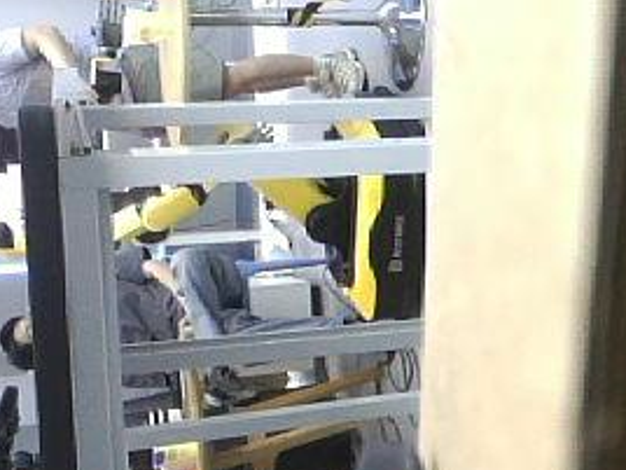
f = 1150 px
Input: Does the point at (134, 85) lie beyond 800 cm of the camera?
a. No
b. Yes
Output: a. No
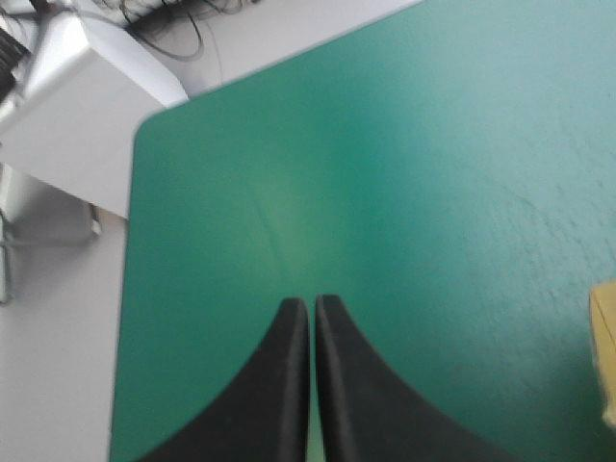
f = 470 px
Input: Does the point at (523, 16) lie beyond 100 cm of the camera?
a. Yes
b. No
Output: b. No
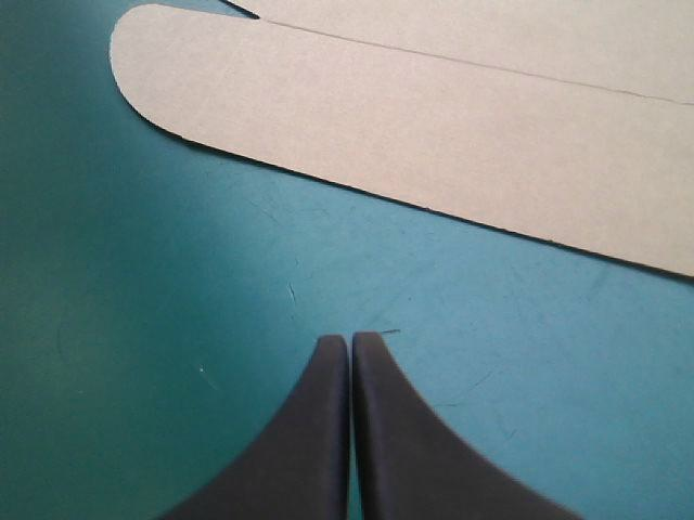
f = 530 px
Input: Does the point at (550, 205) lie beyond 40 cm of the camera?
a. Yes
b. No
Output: b. No
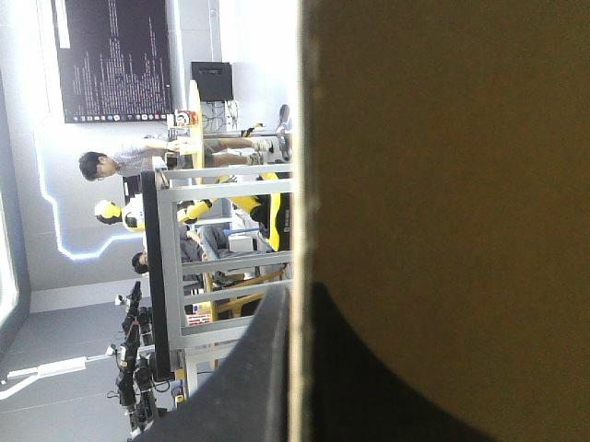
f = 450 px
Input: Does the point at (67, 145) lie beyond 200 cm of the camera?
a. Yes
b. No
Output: a. Yes
